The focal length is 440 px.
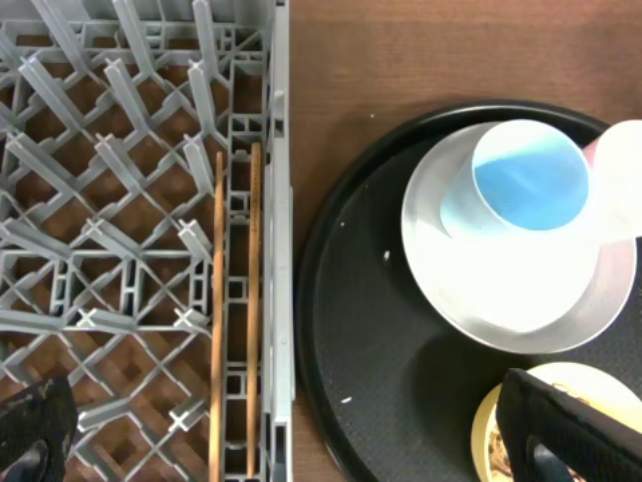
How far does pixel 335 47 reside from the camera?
1.310 feet

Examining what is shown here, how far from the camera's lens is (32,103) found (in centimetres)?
33.4

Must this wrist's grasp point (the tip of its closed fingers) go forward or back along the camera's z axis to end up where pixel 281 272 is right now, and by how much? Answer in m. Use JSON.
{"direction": "forward", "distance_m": 0.143}

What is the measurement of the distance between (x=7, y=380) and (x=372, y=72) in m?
0.381

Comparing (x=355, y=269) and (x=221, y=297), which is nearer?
(x=221, y=297)

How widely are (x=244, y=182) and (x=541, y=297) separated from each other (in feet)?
0.829

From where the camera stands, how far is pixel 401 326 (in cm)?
33.9

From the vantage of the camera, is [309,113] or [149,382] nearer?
[149,382]

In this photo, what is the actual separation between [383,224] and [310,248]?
66 mm

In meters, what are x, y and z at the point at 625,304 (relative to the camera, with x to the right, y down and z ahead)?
(0.244, 0.051, 0.365)

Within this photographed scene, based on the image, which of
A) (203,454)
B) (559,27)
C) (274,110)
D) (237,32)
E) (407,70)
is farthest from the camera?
(559,27)

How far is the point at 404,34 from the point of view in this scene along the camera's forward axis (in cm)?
41.2

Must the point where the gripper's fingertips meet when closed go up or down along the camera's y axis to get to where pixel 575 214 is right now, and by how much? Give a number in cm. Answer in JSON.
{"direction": "up", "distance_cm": 5.0}

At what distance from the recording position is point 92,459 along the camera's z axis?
279 millimetres

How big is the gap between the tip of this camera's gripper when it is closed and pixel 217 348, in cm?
21.2

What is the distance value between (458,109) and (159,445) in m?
0.345

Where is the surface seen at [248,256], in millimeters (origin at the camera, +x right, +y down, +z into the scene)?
(-56, 12, 326)

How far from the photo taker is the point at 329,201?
1.116 ft

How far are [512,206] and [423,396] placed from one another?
0.153 metres

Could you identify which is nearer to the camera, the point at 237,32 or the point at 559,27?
the point at 237,32

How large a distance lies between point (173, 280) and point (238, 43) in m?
0.213

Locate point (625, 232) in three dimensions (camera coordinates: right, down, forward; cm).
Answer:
(19.9, -0.6, 29.8)

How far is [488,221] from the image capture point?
28.7cm

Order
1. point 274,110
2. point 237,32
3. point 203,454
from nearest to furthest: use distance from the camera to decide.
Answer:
point 274,110
point 203,454
point 237,32

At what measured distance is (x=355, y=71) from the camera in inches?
15.54

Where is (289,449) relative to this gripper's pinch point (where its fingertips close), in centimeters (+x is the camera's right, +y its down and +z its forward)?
(-0.8, 7.1, 12.2)

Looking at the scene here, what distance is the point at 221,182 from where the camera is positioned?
13.01 inches
